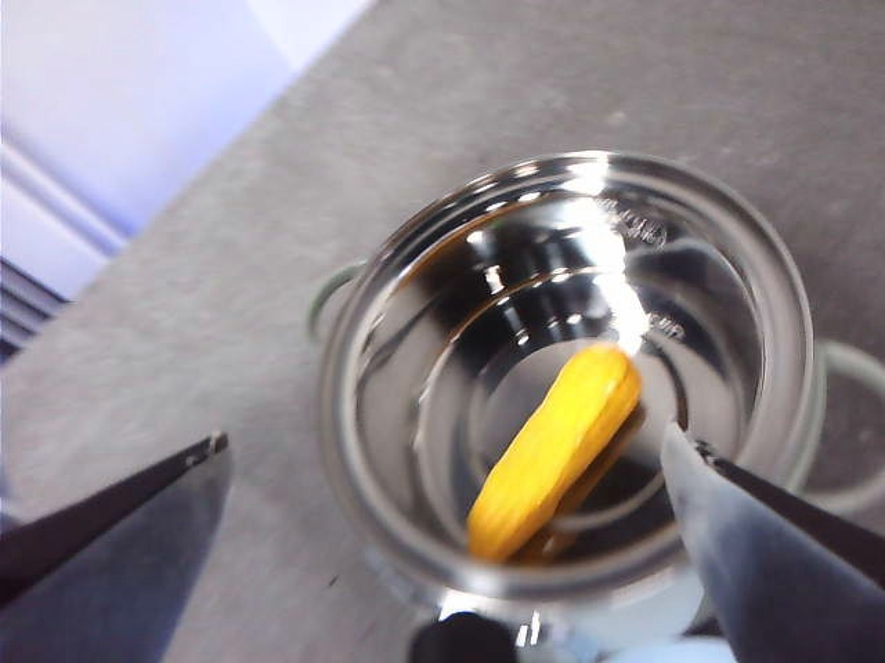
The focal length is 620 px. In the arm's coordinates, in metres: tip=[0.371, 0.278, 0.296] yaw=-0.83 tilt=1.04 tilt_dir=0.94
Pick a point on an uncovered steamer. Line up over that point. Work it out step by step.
Uncovered steamer: at (415, 553)
Going straight down, the gripper lands at: (581, 632)
Error right in the image ≈ -0.066 m
Error up in the image ≈ 0.032 m
Image right, in the arm's axes = (cos(yaw), sin(yaw)) = (cos(-0.83), sin(-0.83)) = (0.675, -0.738)
Image up, in the arm's axes = (-sin(yaw), cos(yaw)) = (0.738, 0.675)
Move = error right × image right + error up × image up = -0.066 × (0.675, -0.738) + 0.032 × (0.738, 0.675) = (-0.021, 0.070) m
Target = tip + move = (0.371, 0.278) + (-0.021, 0.070) = (0.350, 0.348) m
Length of the move = √((-0.021)² + 0.070²) = 0.073 m
Already lined up (within 0.02 m)? 0.073 ≥ 0.02, so no
